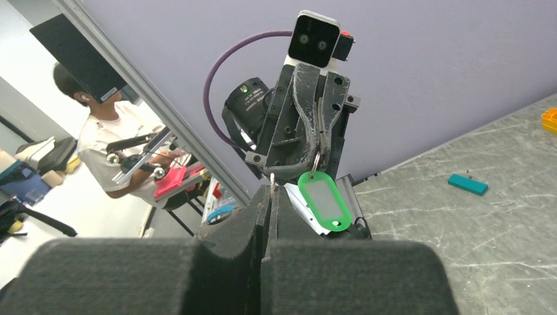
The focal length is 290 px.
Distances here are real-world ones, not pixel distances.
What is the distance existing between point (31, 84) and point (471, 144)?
11.186 feet

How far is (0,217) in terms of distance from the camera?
1.91 meters

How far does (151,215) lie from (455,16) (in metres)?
3.30

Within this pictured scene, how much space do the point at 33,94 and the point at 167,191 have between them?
2200mm

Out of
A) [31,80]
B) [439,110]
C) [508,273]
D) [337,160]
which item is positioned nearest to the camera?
[337,160]

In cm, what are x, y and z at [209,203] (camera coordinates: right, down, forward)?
(-29.8, 19.1, 114.1)

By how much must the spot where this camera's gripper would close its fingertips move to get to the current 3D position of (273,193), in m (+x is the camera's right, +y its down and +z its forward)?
(0.001, -0.002, -0.020)

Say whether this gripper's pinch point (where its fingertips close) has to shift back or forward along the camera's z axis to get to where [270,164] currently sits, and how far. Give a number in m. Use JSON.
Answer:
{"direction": "forward", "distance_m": 0.082}

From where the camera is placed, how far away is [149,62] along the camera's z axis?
639 mm

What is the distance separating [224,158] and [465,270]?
601mm

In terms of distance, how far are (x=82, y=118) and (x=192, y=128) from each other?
2.87 m

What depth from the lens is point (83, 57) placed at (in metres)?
0.72

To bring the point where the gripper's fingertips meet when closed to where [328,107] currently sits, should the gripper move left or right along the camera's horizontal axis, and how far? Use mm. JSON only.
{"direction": "right", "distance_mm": 40}

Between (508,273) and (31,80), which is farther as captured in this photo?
(31,80)

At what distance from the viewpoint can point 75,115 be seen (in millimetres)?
2843

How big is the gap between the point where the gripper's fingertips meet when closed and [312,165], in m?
0.03

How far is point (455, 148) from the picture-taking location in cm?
73.1

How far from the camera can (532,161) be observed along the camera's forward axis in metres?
0.60

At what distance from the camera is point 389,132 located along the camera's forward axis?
775 millimetres

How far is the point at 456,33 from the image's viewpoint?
638 millimetres

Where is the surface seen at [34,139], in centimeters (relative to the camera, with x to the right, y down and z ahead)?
(-231.4, -15.5, 261.6)

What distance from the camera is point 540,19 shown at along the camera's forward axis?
629mm

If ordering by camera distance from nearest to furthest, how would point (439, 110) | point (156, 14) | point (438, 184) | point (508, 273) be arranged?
point (508, 273), point (156, 14), point (438, 184), point (439, 110)

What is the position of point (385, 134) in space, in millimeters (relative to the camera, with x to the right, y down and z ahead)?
(280, -60, 778)

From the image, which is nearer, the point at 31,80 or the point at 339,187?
the point at 339,187

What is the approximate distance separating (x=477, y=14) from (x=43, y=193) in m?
2.93

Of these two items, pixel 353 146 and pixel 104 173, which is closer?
pixel 353 146
